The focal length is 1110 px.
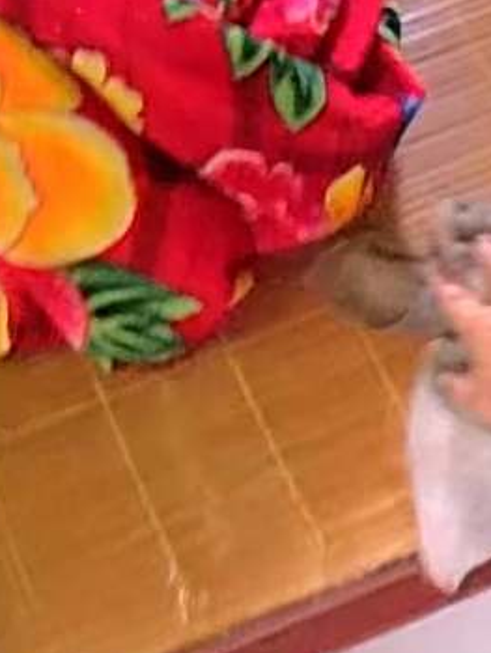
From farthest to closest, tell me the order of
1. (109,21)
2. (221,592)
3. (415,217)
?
(415,217), (221,592), (109,21)

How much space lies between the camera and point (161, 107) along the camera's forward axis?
587 mm

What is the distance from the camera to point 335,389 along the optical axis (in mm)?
682

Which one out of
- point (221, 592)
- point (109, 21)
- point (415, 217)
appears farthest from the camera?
point (415, 217)

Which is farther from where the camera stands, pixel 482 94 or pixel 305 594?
pixel 482 94

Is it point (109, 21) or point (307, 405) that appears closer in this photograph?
point (109, 21)

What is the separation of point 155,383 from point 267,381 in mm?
69

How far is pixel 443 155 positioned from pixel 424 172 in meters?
0.017

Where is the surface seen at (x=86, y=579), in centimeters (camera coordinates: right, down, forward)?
(-9.3, 14.7, 64.9)

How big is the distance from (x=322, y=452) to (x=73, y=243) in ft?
0.656

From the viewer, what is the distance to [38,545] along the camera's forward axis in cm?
65.3

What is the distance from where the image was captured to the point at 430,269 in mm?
699

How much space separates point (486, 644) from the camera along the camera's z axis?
4.066 feet

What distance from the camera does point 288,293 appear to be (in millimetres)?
689

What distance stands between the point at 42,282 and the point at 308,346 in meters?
0.174

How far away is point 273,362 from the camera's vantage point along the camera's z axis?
68.4 centimetres

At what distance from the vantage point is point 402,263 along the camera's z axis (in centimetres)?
69.9

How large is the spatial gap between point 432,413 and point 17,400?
249mm

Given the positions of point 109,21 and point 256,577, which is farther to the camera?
point 256,577

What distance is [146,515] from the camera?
65.3cm

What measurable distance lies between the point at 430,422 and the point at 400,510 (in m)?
0.055

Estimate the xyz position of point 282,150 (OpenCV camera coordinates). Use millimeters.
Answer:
(21, -98, 609)

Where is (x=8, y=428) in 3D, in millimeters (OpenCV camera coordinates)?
(-143, 61, 667)
